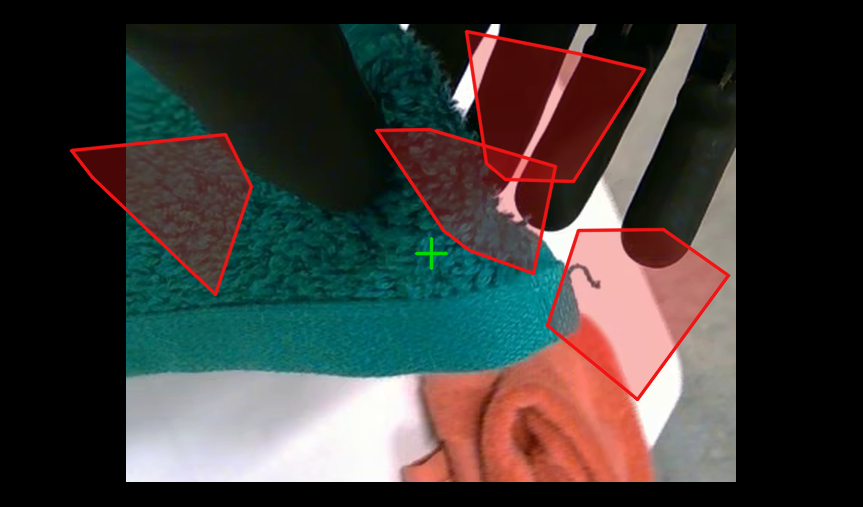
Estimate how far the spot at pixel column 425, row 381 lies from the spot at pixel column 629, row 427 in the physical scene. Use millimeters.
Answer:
166 millimeters
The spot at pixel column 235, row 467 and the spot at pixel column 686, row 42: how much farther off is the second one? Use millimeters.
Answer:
293 millimeters
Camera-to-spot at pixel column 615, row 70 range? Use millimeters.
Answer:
126 millimeters
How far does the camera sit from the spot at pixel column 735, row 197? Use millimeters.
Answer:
607 millimeters
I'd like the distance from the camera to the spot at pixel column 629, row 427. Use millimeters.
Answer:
424 millimeters
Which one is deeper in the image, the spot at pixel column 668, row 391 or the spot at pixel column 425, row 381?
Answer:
the spot at pixel column 668, row 391
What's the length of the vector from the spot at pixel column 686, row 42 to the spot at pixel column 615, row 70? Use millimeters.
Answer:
542 millimeters
